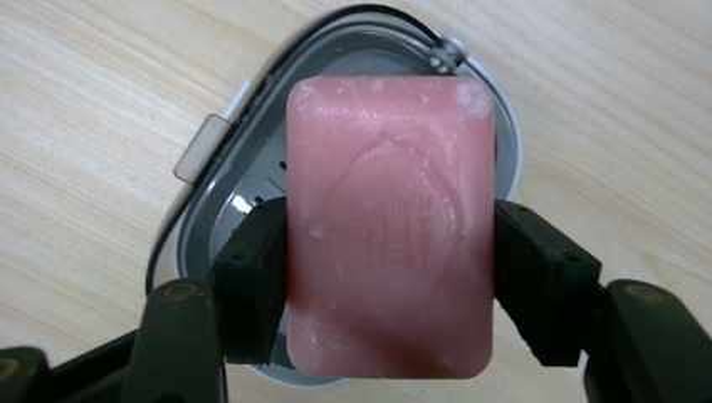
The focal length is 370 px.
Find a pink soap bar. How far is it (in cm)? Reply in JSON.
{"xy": [392, 135], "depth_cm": 8.1}
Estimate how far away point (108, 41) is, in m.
0.155
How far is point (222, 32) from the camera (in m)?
0.154
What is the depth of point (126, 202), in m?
0.171
